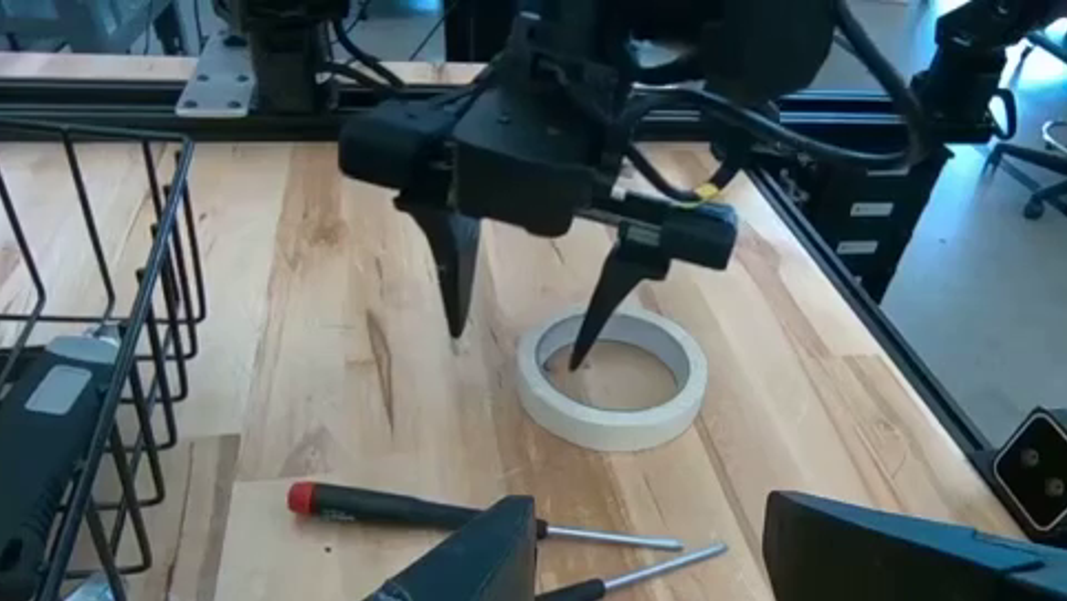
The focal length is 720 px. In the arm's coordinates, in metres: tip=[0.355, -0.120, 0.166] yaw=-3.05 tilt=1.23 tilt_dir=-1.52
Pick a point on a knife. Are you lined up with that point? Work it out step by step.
Knife: pixel (14, 427)
Where the gripper would land if lowered vertically: below the picture
Gap right in the picture ~ -0.212 m
Gap up in the picture ~ 0.121 m
Picture right, in the arm's axes = (cos(yaw), sin(yaw)) = (cos(-3.05), sin(-3.05)) = (-0.996, -0.091)
Picture up, in the arm's axes = (-sin(yaw), cos(yaw)) = (0.091, -0.996)
Move = gap right * picture right + gap up * picture up = -0.212 * (-0.996, -0.091) + 0.121 * (0.091, -0.996) = (0.222, -0.101) m
Goal = tip + move = (0.355, -0.120) + (0.222, -0.101) = (0.577, -0.221) m
Length of the move = sqrt(0.222**2 + (-0.101)**2) = 0.244 m
Lined up (within 0.02 m)? 0.244 >= 0.02, so no
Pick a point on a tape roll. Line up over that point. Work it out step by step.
Tape roll: pixel (613, 378)
Where the gripper would land if lowered vertically: below the picture
Gap right in the picture ~ 0.017 m
Gap up in the picture ~ 0.238 m
Picture right, in the arm's axes = (cos(yaw), sin(yaw)) = (cos(-3.05), sin(-3.05)) = (-0.996, -0.091)
Picture up, in the arm's axes = (-sin(yaw), cos(yaw)) = (0.091, -0.996)
Move = gap right * picture right + gap up * picture up = 0.017 * (-0.996, -0.091) + 0.238 * (0.091, -0.996) = (0.005, -0.239) m
Goal = tip + move = (0.355, -0.120) + (0.005, -0.239) = (0.360, -0.359) m
Length of the move = sqrt(0.005**2 + (-0.239)**2) = 0.239 m
Lined up to begin with (within 0.02 m)? 0.239 >= 0.02, so no
